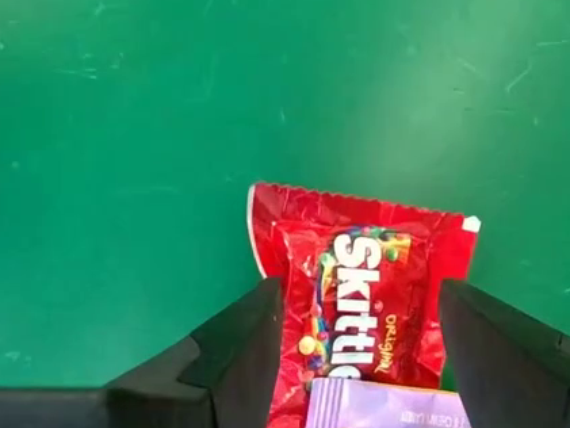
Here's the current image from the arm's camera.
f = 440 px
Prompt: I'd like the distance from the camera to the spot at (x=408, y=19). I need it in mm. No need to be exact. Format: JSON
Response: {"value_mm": 148}

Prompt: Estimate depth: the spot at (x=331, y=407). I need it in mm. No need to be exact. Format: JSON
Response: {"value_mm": 130}

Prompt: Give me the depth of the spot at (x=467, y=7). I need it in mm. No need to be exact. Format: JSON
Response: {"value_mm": 148}

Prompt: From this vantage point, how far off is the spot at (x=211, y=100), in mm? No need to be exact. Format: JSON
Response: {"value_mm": 149}

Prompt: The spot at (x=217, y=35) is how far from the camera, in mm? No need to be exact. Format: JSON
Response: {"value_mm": 149}

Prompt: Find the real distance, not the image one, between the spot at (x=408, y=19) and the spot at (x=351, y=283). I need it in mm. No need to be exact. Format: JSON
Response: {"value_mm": 92}

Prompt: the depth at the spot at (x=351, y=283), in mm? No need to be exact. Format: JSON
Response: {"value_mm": 128}

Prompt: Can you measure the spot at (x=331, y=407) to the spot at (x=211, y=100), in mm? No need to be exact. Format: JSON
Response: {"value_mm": 104}

